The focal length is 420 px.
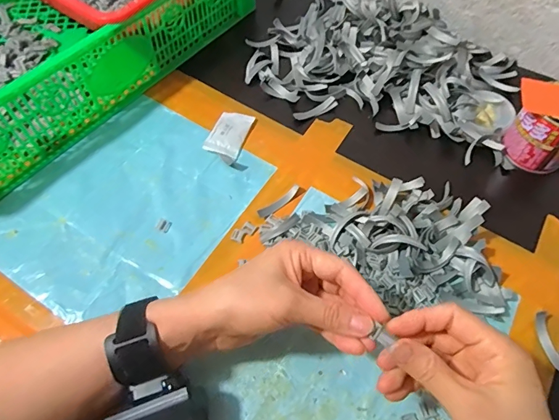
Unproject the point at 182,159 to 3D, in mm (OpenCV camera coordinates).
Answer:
(-108, -57, 462)

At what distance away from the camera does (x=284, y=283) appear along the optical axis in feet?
0.95

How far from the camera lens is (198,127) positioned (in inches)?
19.07

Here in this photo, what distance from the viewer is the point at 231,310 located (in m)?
0.28

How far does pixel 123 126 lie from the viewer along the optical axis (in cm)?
48.7

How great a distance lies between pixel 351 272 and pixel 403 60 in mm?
319

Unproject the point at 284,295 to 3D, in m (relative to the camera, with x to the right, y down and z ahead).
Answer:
(0.003, 0.058, 0.284)

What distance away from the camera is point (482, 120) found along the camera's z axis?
1.552 ft

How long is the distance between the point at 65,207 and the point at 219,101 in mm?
214

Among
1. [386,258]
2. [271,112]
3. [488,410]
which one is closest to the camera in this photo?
[488,410]

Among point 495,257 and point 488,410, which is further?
point 495,257

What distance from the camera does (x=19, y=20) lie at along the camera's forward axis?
56.6cm

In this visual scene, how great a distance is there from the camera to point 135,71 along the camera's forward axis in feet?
1.64

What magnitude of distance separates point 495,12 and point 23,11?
63.1 cm

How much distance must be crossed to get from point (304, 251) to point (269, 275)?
0.104 ft

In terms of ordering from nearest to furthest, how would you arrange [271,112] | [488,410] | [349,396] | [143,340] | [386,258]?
[488,410] → [143,340] → [349,396] → [386,258] → [271,112]

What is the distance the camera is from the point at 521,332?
36.3 centimetres

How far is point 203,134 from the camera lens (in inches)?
18.77

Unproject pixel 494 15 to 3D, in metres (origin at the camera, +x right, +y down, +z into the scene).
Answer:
(0.268, -0.242, 0.519)

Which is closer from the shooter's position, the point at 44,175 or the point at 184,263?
the point at 184,263

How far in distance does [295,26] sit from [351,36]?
0.09 meters

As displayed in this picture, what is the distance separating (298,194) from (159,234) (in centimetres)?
14.7
